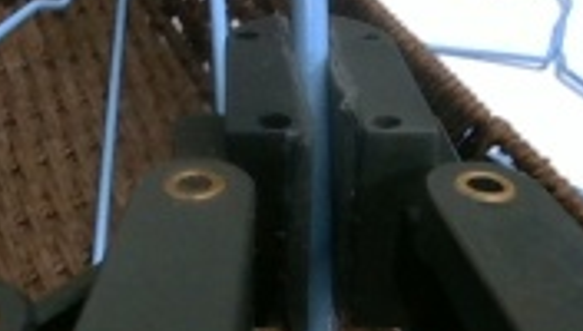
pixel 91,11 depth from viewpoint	36 centimeters.
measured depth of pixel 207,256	7 centimeters.
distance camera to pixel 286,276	9 centimeters.
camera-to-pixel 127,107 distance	33 centimeters.
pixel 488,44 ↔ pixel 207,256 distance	42 centimeters.
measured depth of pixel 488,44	46 centimeters.
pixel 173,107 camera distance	34 centimeters.
